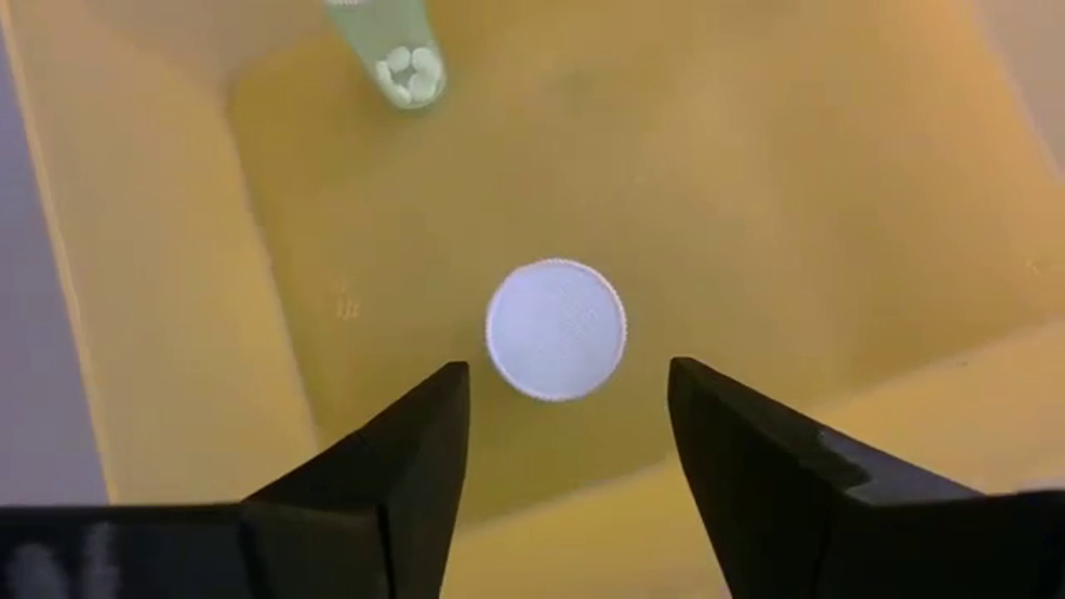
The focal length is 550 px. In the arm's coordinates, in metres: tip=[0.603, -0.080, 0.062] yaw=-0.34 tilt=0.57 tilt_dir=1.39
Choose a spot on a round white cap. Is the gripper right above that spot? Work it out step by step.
Round white cap: at (558, 326)
Spot straight below the gripper: (581, 388)
Offset right in the picture ≈ -0.005 m
Offset up in the picture ≈ 0.010 m
Picture right, in the arm's axes = (cos(yaw), sin(yaw)) = (cos(-0.34), sin(-0.34)) = (0.943, -0.333)
Picture up, in the arm's axes = (-sin(yaw), cos(yaw)) = (0.333, 0.943)
Move = offset right * picture right + offset up * picture up = -0.005 * (0.943, -0.333) + 0.010 * (0.333, 0.943) = (-0.001, 0.011) m
Goal = tip + move = (0.603, -0.080) + (-0.001, 0.011) = (0.602, -0.069) m
Length of the move = sqrt((-0.001)^2 + 0.011^2) = 0.011 m
Lined up (within 0.02 m)? 0.011 < 0.02, so yes
